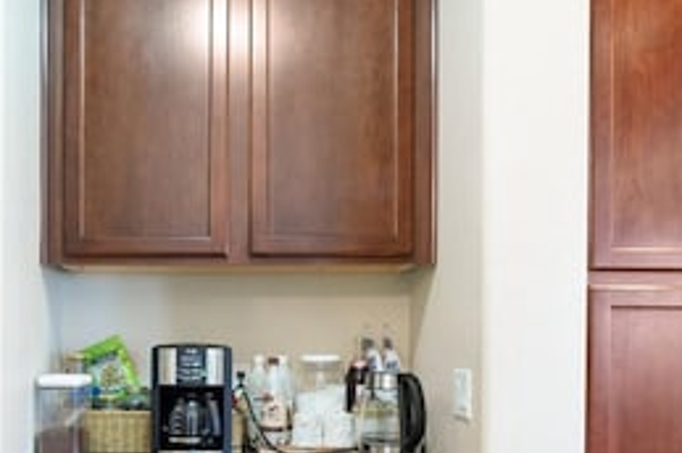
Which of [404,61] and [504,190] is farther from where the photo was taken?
[404,61]

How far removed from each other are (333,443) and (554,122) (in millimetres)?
1081

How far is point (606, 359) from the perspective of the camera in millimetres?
2219

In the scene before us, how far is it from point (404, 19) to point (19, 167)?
113cm

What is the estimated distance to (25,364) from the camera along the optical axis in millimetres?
2213

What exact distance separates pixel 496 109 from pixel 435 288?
58cm

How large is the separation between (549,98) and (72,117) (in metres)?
1.25

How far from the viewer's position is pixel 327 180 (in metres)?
2.52

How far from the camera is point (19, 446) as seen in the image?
6.99 ft

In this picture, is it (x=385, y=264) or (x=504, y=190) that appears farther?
(x=385, y=264)

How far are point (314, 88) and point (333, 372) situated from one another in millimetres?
873

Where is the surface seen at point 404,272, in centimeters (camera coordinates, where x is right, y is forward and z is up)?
(19, 281, -15)

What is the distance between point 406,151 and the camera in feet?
8.34

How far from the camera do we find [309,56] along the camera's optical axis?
2.55 meters

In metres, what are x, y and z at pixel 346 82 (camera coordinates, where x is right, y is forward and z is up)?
(0.00, 2.55, 0.39)

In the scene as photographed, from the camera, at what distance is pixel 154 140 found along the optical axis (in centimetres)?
247

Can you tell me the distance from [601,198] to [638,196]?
93mm

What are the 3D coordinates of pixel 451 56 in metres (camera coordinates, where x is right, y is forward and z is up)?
(0.28, 2.46, 0.44)

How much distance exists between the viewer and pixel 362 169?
8.30 ft

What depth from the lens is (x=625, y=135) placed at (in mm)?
2305
